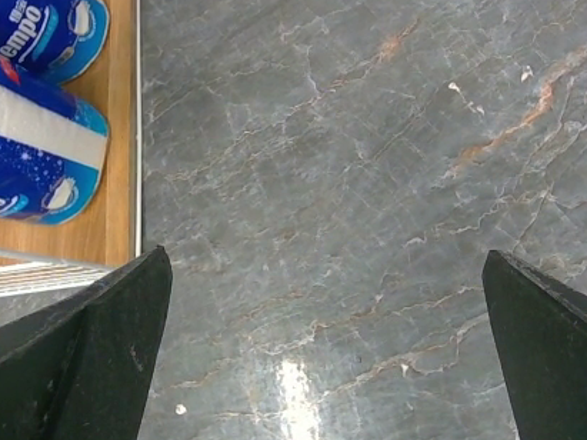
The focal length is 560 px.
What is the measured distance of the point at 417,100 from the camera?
376 millimetres

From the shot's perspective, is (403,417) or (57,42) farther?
(57,42)

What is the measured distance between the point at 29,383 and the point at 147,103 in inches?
15.59

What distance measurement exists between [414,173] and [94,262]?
241mm

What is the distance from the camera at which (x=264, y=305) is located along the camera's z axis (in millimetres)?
388

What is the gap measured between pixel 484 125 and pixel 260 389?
9.01 inches

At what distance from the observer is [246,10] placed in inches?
17.32

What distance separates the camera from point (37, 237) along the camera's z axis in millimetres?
451

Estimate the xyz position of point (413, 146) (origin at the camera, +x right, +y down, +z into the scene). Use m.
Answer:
(0.081, -0.050, 0.371)

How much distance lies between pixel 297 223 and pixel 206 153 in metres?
0.09

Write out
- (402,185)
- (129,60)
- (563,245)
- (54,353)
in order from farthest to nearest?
(129,60), (402,185), (563,245), (54,353)

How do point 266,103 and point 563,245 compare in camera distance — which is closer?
point 563,245

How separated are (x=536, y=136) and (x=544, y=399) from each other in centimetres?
27.3

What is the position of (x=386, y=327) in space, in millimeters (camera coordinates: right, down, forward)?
(59, 68, 356)

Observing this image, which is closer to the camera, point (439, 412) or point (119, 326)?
point (119, 326)

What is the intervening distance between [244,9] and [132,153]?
0.476ft

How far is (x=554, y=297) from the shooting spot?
0.10 m

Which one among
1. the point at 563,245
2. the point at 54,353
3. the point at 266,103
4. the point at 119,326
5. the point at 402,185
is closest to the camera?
the point at 54,353

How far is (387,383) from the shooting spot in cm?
35.0

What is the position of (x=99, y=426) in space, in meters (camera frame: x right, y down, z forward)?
(-0.036, 0.039, 0.110)

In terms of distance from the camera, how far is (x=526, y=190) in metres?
0.34

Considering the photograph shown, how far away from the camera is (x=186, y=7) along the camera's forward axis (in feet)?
1.51

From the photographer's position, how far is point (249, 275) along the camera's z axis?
39.6 centimetres
